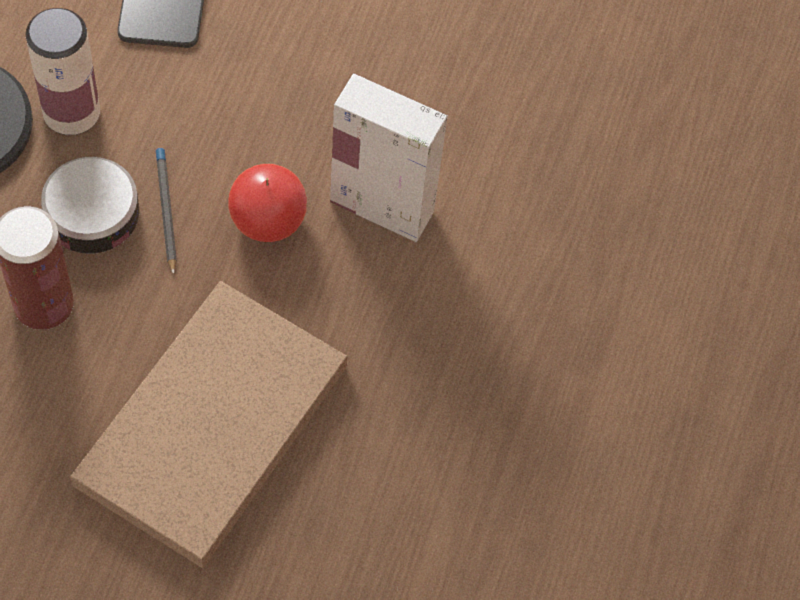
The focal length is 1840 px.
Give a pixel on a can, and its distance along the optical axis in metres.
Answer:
(91,204), 1.639 metres

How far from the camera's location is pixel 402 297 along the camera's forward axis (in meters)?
1.653

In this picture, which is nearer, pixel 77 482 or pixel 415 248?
pixel 77 482

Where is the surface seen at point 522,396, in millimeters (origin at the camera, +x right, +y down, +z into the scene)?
(107, 85, 1616)

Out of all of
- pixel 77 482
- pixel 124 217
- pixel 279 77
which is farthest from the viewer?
pixel 279 77

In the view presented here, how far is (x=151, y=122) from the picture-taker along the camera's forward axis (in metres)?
1.721

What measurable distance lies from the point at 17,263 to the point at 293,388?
0.256 meters

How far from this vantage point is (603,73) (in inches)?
69.80

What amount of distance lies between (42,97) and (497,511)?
55.2 cm

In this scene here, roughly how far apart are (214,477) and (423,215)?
0.305 meters

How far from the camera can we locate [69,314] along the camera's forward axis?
1.621m

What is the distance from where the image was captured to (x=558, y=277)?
5.482ft

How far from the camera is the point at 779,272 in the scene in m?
1.685

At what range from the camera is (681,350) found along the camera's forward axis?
5.395 ft

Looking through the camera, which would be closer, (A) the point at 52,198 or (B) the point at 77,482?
(B) the point at 77,482

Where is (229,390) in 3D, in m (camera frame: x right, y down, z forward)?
(-0.146, 0.077, 1.577)

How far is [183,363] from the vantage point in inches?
62.44

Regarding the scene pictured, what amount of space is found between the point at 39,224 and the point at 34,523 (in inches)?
9.84
